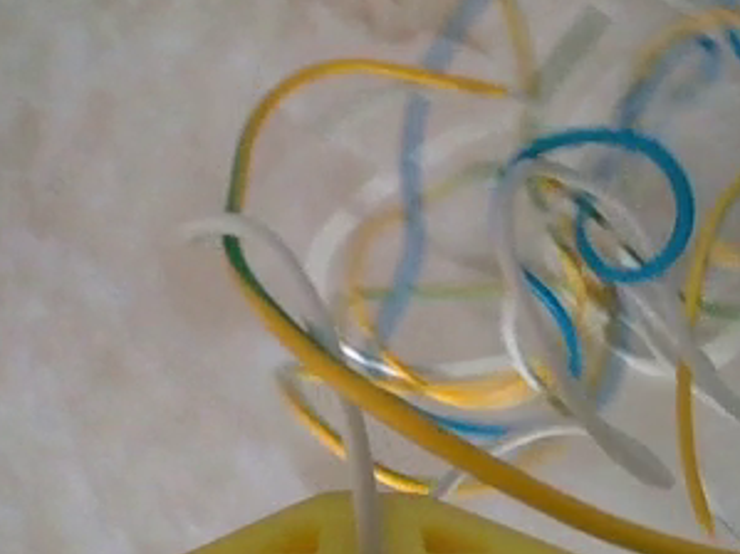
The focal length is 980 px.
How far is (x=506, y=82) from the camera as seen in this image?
0.212 meters

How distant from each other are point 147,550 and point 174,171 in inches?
4.07

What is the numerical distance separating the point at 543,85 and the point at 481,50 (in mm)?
20

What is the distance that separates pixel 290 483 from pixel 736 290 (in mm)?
109

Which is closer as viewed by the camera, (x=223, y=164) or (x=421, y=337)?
(x=421, y=337)

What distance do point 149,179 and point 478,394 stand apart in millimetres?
135

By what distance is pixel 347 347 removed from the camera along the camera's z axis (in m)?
0.226

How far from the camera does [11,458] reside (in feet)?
0.993

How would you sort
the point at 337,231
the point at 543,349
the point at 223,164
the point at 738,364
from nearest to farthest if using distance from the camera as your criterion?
the point at 738,364
the point at 543,349
the point at 337,231
the point at 223,164

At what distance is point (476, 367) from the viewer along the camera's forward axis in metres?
0.203

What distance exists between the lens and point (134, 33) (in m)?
0.311

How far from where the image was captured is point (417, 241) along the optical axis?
0.219 m

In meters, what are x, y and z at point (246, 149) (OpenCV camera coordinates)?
(-0.034, -0.035, 0.263)

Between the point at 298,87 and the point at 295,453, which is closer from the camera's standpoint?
the point at 295,453

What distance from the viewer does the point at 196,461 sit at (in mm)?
250

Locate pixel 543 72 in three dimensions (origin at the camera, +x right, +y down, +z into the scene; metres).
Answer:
(0.037, -0.044, 0.206)

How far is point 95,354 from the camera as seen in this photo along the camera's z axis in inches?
11.29

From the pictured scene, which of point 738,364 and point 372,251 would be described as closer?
point 738,364

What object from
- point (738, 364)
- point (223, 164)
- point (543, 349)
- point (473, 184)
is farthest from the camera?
point (223, 164)

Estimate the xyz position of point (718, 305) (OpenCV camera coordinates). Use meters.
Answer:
(0.061, 0.005, 0.173)

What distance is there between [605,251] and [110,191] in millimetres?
170

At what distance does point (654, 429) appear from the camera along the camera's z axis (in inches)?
6.95

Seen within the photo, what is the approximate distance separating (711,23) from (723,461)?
0.082 metres
